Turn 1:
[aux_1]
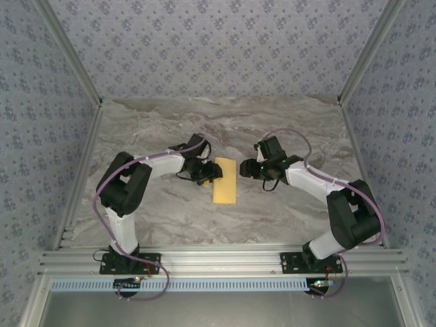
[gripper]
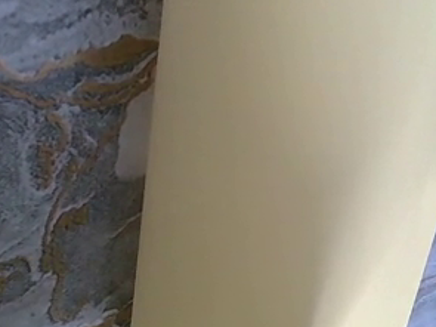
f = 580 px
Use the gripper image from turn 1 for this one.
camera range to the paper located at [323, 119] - 3 inches
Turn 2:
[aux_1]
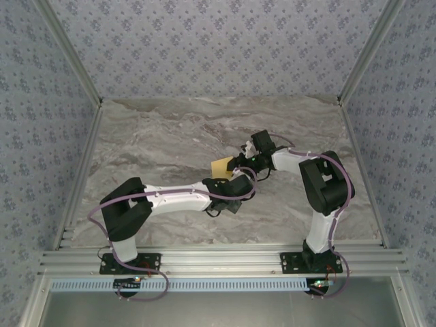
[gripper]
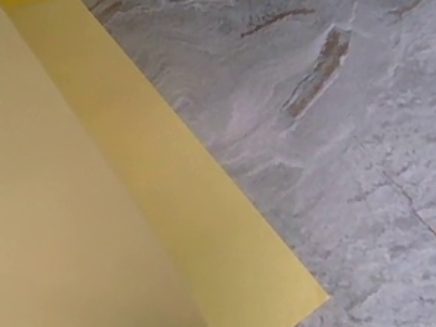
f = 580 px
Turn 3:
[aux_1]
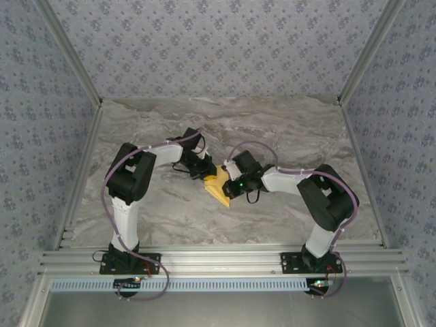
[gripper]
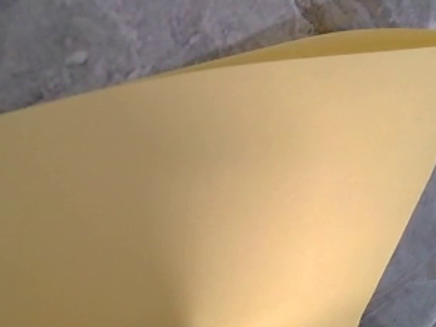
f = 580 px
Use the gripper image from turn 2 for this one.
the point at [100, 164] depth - 5 inches
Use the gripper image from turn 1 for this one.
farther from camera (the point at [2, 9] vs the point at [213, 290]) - The point at [213, 290]
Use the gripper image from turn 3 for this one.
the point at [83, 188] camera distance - 2 inches
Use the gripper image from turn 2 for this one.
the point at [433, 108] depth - 6 inches
